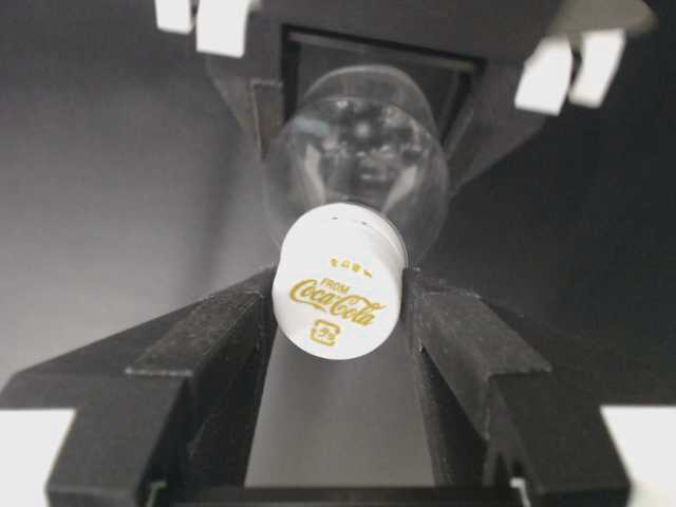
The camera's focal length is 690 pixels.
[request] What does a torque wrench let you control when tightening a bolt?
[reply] The tightening torque
[request] Answer this for the image: the white bottle cap located at <338, 290> closer to the camera than the surface at <118, 179>? Write 1 for yes and 0 for no.
[reply] 1
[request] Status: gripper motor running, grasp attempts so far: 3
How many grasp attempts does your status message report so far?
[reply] 3 attempts
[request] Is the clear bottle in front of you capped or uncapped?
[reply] Capped
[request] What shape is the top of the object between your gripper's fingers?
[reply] Round
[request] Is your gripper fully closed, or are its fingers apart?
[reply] Fingers apart, partly open
